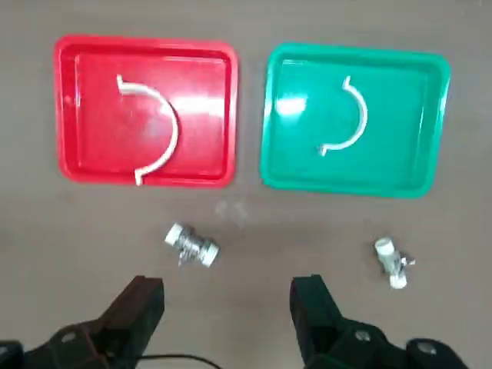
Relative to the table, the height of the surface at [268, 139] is 1.8 centimetres.
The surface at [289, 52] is 1.8 centimetres above the table.
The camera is 58.4 centimetres above the table.
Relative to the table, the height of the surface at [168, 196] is 0.0 centimetres.
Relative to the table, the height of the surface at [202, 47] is 2.2 centimetres.
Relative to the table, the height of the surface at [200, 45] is 2.2 centimetres.
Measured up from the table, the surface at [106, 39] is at 2.0 centimetres.
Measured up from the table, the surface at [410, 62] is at 1.8 centimetres.
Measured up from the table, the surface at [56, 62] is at 1.9 centimetres.
